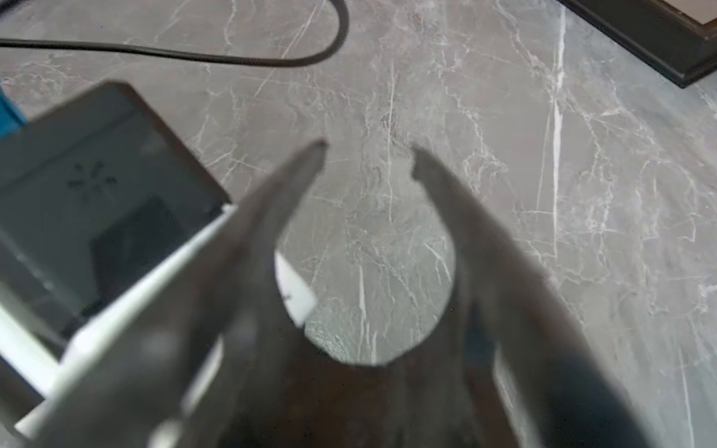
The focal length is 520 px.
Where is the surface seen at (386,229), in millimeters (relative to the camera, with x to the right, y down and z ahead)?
(18, 4, 317)

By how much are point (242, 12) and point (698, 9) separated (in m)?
0.359

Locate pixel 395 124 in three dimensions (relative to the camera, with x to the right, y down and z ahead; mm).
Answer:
(28, -64, 372)

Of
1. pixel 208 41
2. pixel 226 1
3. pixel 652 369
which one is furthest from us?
pixel 226 1

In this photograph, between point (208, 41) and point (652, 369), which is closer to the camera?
point (652, 369)

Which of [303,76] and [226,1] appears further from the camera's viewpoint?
[226,1]

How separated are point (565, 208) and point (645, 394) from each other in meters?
0.116

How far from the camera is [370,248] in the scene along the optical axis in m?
0.309

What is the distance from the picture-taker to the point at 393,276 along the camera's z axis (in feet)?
0.971

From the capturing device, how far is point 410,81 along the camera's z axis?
15.73 inches

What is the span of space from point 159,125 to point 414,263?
0.748 feet

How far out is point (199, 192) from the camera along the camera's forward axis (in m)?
0.082

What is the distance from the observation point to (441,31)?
1.434 ft

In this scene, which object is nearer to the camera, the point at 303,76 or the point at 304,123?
the point at 304,123

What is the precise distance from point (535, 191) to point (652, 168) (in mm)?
84

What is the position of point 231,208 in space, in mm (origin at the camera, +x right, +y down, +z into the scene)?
(-19, -2, 84)

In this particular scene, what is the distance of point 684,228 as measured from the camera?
1.007 ft

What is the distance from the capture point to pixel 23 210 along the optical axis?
0.236ft

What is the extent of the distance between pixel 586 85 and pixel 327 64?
0.198 m

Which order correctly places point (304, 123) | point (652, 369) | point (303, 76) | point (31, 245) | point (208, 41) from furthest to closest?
point (208, 41) → point (303, 76) → point (304, 123) → point (652, 369) → point (31, 245)

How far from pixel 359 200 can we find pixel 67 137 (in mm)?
258

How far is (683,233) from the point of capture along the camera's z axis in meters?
0.305

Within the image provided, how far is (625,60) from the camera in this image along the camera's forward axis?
0.407 meters
